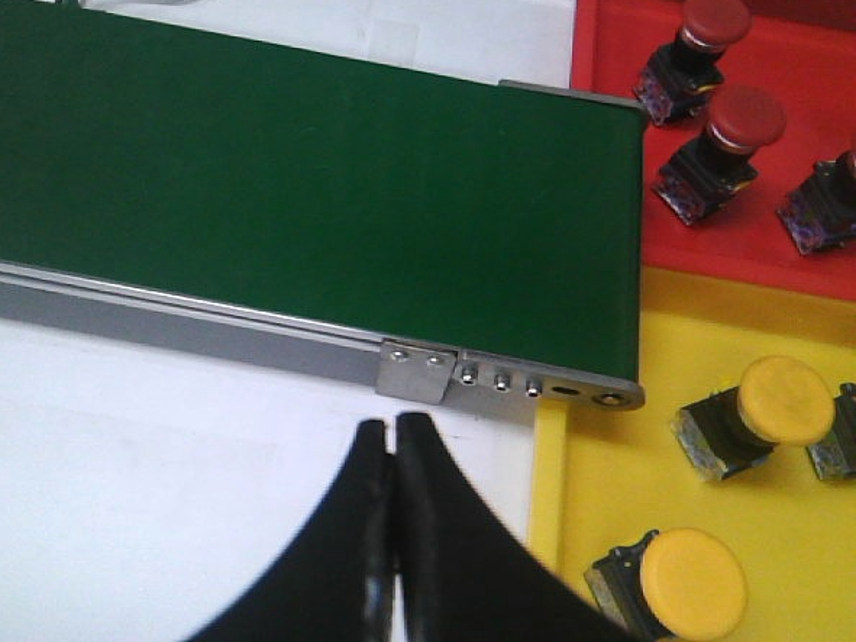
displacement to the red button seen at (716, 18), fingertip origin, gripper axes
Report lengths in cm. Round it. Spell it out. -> right: eighteen centimetres / up: seven centimetres / forward: thirty-one centimetres
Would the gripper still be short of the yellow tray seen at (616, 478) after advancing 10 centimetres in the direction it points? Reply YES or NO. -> YES
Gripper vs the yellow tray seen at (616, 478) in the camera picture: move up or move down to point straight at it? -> down
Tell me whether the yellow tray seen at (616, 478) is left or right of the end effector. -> right
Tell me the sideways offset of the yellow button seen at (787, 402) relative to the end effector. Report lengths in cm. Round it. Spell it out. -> right: sixteen centimetres
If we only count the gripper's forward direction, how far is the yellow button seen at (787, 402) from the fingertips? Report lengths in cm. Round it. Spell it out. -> fifteen centimetres
